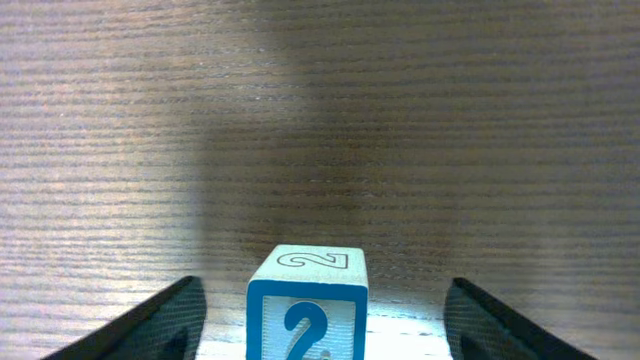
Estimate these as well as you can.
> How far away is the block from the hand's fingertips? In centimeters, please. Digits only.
1.8
